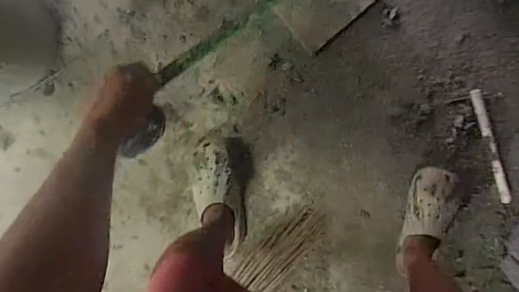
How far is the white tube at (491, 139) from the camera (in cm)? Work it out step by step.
Edge pixels: (473, 89), (508, 204)
Real size ≈ 28.7 cm
Size in pixels = √((508 − 473)² + (204 − 89)²) = 120 px
Focal length ≈ 420 px
Depth = focal length × real size ÷ size in pixels = 420 × 28.7 ÷ 120 = 100.5 cm
